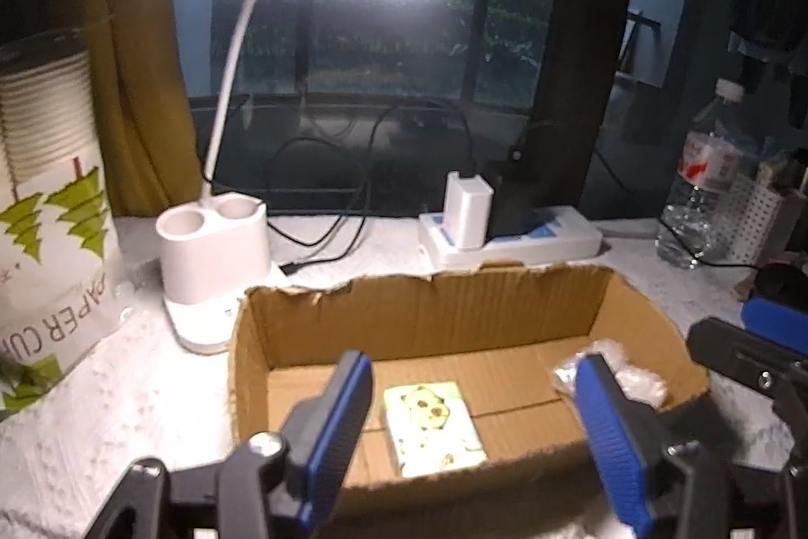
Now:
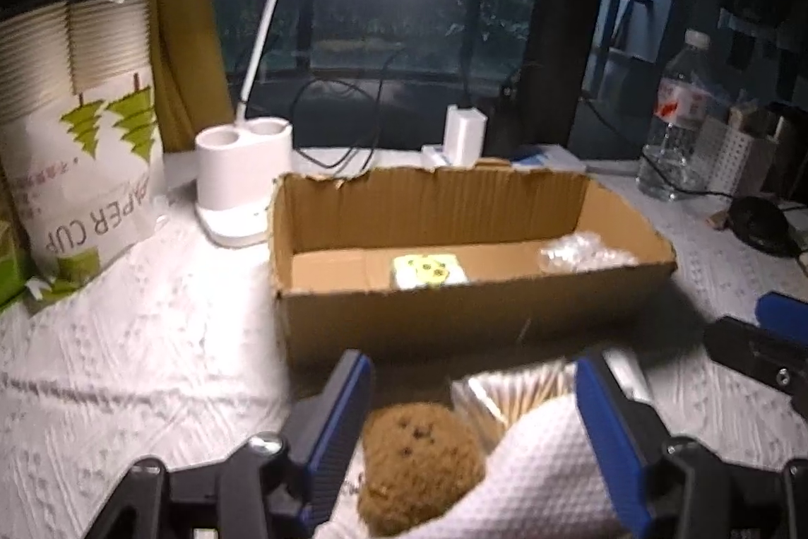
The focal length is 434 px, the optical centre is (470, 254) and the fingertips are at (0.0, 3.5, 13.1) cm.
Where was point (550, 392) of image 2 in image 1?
out of view
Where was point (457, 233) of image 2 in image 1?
[458, 340]
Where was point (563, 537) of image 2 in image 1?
out of view
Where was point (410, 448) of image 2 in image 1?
out of view
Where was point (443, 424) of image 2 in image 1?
out of view
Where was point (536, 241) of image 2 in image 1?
[549, 346]
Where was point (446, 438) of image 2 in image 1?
out of view
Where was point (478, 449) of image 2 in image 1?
out of view
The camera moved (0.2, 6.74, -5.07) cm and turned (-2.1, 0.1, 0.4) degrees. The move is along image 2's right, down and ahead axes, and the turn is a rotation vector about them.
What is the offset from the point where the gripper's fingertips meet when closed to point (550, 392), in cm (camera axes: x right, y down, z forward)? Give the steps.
Same point in image 1: out of view, so can't triangulate
Depth by eye ≈ 21.6 cm
Right of the camera ≈ 4.2 cm
Down from the camera ≈ 7.2 cm
Offset = (right, down, depth) - fingertips = (4.2, 7.2, 21.6) - (0.0, 3.5, 13.1) = (4.2, 3.7, 8.5) cm
Between the fingers? no
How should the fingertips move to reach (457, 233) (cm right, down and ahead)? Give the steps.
Same point in image 1: (458, 340)
Lens distortion: small
Corrected for the turn = (458, 340) rotated by (2.1, -0.1, -0.4) degrees = (458, 324)
Shift in y = 324 - 233 = 91 px
Pixels from centre = 324 - 254 = 70 px
Depth = (focal length · move down - pixels from centre · move ahead) / shift = (434 · 6.74 - 70 · (-5.07)) / 91 = (2925.16 - (-354.9)) / 91 = 3280.06 / 91 = 36.0 cm
Right of the camera = (x - centre x) · depth / focal length = (457 - 470) · 36.0 / 434 = -1.1 cm
Down from the camera = (y - centre y) · depth / focal length = (233 - 254) · 36.0 / 434 = -1.7 cm
Offset = (right, down, depth) - fingertips = (-1.1, -1.7, 36.0) - (0.0, 3.5, 13.1) = (-1.1, -5.2, 22.9) cm
Between the fingers? no
